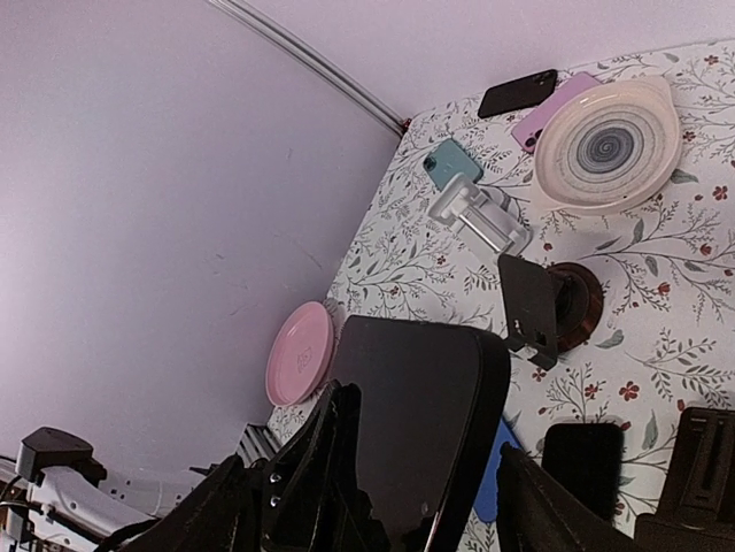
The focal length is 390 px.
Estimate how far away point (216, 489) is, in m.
0.073
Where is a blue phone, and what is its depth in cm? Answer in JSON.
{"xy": [448, 160], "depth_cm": 61.1}
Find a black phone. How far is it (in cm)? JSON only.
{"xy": [530, 91], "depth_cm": 51.8}
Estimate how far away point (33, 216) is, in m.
0.502
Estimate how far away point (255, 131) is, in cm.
70.4
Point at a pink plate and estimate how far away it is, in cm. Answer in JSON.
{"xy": [300, 357], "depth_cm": 69.9}
